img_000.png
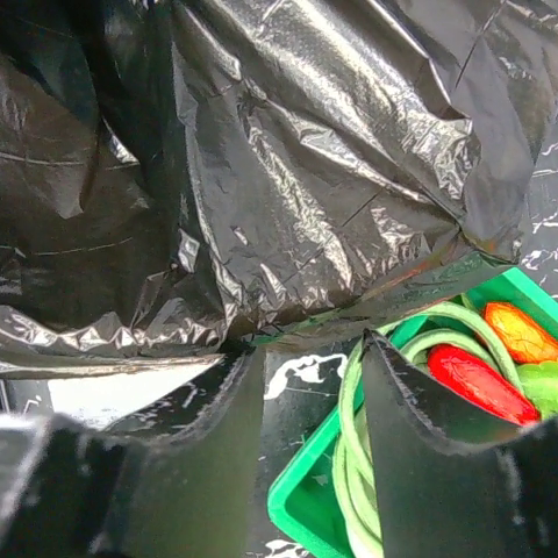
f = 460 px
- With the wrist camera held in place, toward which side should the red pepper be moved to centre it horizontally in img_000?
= left
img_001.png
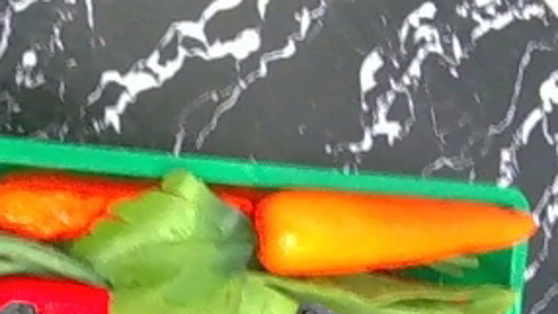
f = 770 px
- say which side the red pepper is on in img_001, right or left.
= left
